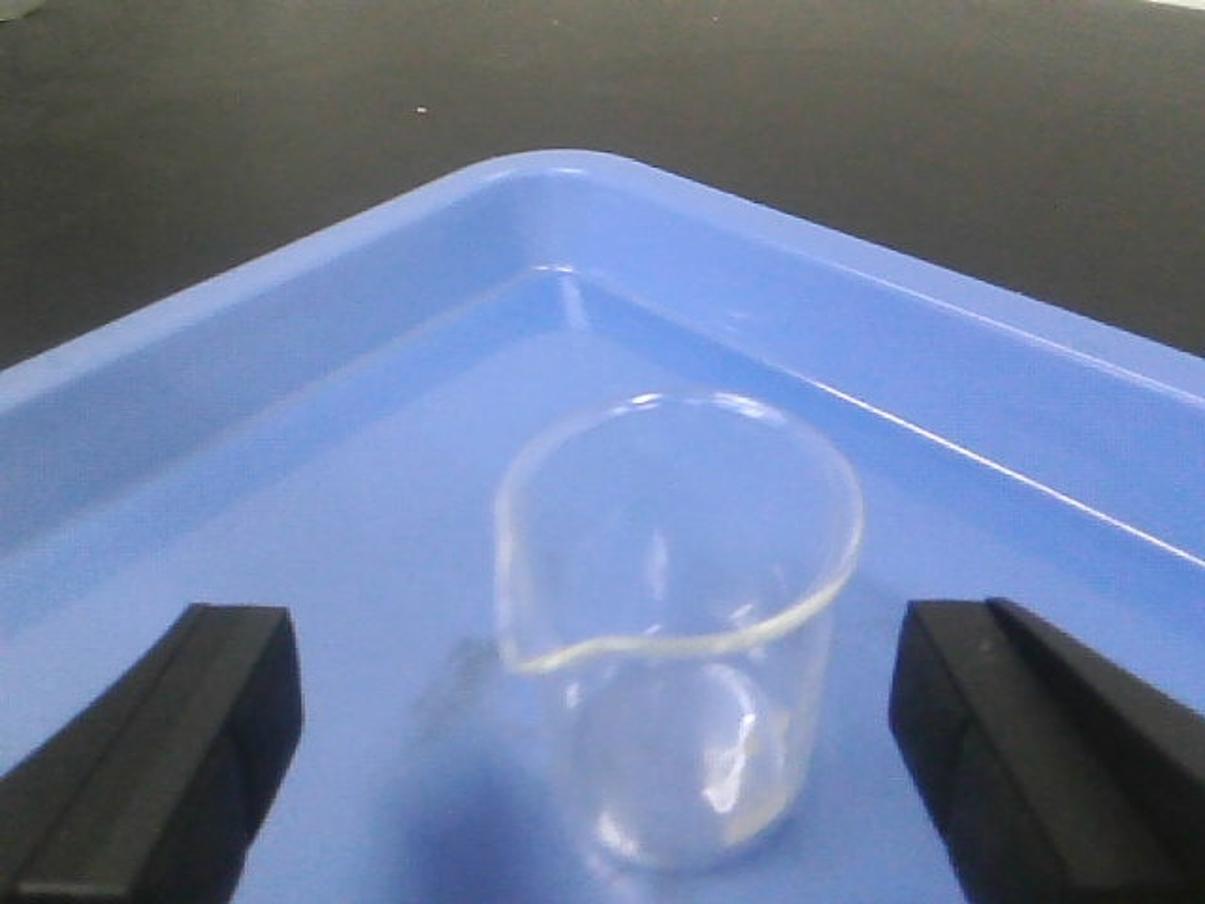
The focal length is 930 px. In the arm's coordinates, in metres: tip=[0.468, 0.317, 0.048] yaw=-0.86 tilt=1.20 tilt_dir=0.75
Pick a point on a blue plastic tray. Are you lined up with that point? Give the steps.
Blue plastic tray: at (285, 360)
Spot straight below the gripper: (624, 835)
Offset right in the image ≈ -0.082 m
Offset up in the image ≈ 0.116 m
Image right, in the arm's axes = (cos(yaw), sin(yaw)) = (cos(-0.86), sin(-0.86)) = (0.652, -0.758)
Image up, in the arm's axes = (-sin(yaw), cos(yaw)) = (0.758, 0.652)
Move = offset right · image right + offset up · image up = -0.082 · (0.652, -0.758) + 0.116 · (0.758, 0.652) = (0.034, 0.138) m
Goal = tip + move = (0.468, 0.317) + (0.034, 0.138) = (0.502, 0.455) m
Distance to move = √(0.034² + 0.138²) = 0.142 m
Lined up (within 0.02 m)? 0.142 ≥ 0.02, so no
